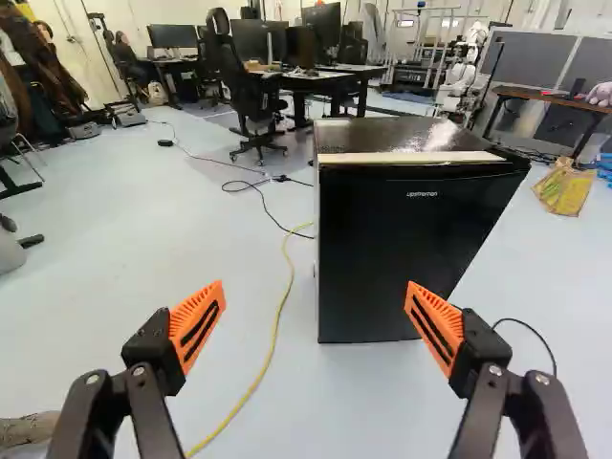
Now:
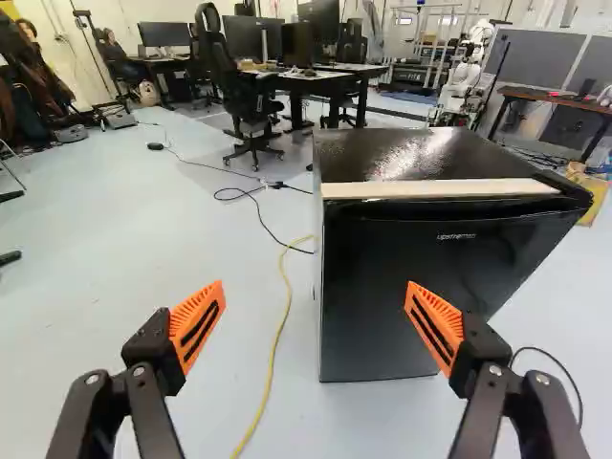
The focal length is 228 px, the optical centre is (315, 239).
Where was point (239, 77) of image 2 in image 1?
[246, 77]
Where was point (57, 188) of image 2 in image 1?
[74, 181]
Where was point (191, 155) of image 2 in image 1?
[199, 151]
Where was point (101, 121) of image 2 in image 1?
[113, 119]
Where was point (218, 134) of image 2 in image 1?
[225, 132]
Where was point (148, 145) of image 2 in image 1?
[158, 142]
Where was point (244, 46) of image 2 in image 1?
[250, 48]
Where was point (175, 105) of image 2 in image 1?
[182, 105]
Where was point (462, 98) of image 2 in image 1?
[458, 98]
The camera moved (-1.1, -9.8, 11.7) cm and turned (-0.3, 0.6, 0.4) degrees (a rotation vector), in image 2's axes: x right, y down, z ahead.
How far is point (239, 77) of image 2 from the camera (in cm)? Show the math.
In image 1: (246, 77)
Lens distortion: small
Without the rotation = (246, 77) rotated by (0.3, -0.6, -0.4) degrees = (242, 75)
Disparity in x = 242 - 239 = 3 px, too small to triangulate
Estimated depth ≈ 169.8 cm
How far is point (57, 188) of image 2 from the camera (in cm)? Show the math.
In image 1: (74, 181)
Lens distortion: too large to triangulate
Estimated depth ≈ 204.3 cm
